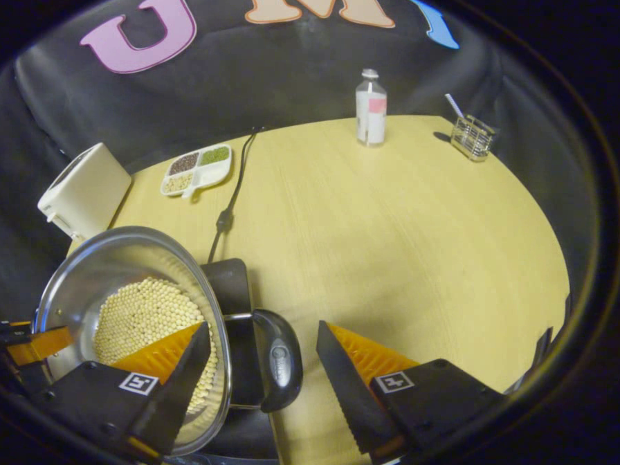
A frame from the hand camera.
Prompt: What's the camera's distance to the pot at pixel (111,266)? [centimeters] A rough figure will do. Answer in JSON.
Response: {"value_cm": 18}

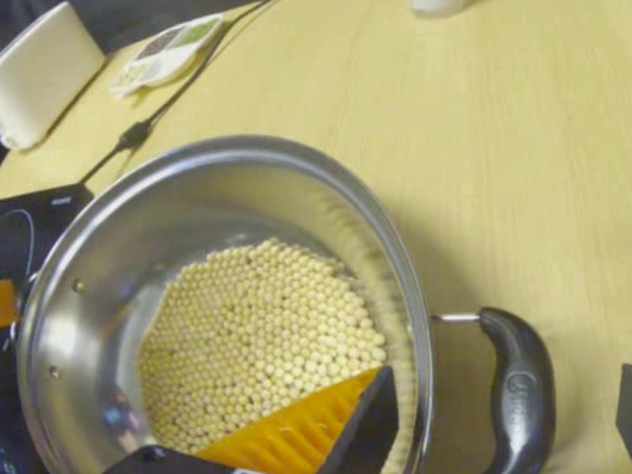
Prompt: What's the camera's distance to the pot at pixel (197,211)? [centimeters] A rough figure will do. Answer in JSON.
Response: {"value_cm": 28}

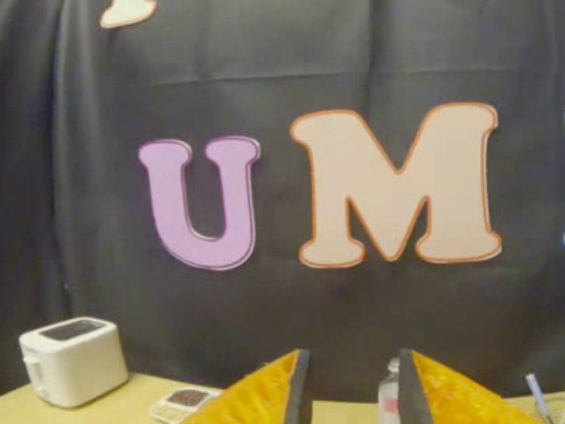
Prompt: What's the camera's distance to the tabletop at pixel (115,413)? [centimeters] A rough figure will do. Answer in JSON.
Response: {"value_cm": 72}

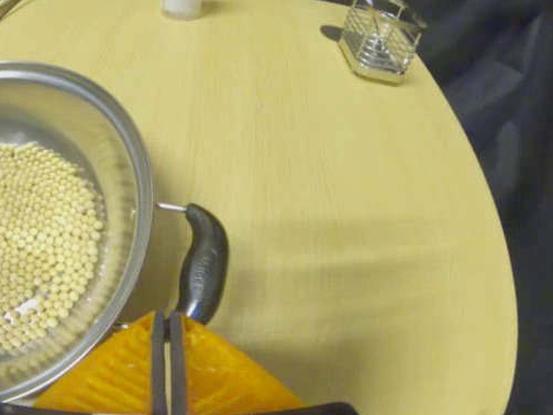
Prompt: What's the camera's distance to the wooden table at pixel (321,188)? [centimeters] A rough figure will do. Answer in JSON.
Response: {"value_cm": 30}

